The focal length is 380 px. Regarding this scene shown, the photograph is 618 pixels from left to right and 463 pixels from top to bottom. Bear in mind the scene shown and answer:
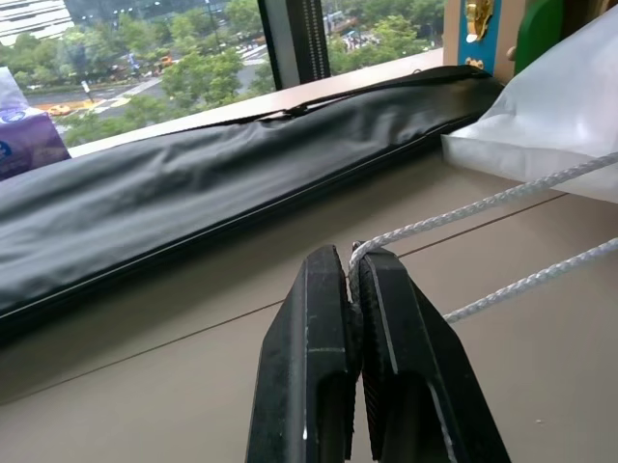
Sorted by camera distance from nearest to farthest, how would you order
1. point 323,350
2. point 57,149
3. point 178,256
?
1. point 323,350
2. point 178,256
3. point 57,149

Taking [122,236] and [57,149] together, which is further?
[57,149]

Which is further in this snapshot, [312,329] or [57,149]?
[57,149]

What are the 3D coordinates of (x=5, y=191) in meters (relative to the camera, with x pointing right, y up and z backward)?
(-0.237, 0.033, -0.293)

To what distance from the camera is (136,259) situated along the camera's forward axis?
22.8 cm

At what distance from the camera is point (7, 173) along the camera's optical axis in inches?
12.64

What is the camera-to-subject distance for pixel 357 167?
27.7 centimetres

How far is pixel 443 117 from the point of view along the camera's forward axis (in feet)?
1.020

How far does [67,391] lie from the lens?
0.579 ft

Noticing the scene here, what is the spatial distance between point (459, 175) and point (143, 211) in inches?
8.93

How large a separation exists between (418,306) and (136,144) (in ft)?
1.026

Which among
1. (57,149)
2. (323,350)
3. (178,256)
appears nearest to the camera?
(323,350)

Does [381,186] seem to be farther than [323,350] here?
Yes

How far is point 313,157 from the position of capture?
0.947 ft

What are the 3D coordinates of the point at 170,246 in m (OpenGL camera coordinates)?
(-0.085, -0.008, -0.233)

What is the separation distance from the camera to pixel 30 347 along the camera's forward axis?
203 mm

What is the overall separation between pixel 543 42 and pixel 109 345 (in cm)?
37.0

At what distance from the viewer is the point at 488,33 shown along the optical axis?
353 millimetres

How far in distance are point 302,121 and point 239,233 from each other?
4.68 inches

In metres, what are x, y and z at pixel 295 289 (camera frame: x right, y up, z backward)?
(-0.003, -0.011, -0.077)

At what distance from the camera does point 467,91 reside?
335 millimetres

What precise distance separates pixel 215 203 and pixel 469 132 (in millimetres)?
189

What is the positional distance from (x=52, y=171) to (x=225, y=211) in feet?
0.539
